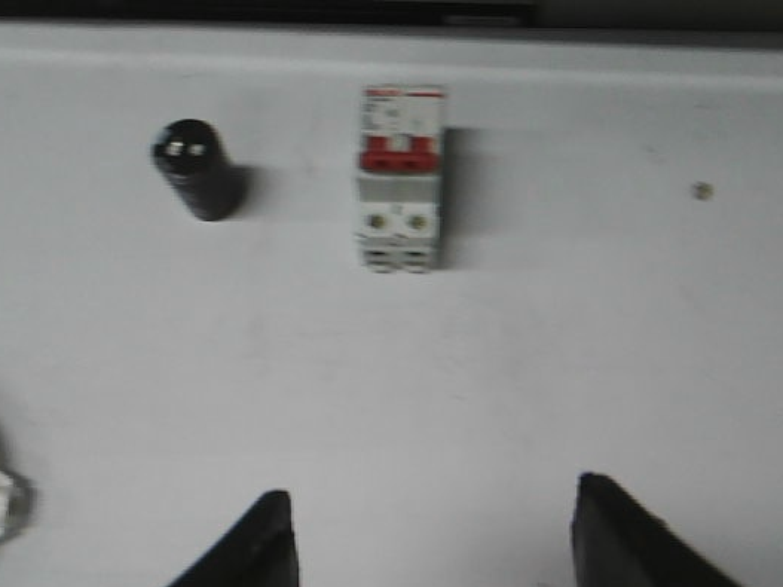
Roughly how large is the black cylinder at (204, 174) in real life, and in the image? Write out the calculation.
True size ≈ 4.9 cm
Endpoints: (169, 127), (232, 211)
Size in pixels = √((232 − 169)² + (211 − 127)²) = 105 px
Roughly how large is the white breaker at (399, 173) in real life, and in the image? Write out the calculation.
True size ≈ 8.2 cm
Endpoints: (395, 267), (403, 86)
Size in pixels = √((403 − 395)² + (267 − 86)²) = 181 px
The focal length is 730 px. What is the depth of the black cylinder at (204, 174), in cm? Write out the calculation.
Depth = focal length × true size / size in pixels = 730 × 4.9 / 105 = 34.1 cm
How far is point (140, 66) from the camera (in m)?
0.39
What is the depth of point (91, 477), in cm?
33.1
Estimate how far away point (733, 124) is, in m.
0.38
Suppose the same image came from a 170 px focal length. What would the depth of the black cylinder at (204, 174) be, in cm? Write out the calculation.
Depth = focal length × true size / size in pixels = 170 × 4.9 / 105 = 7.9 cm
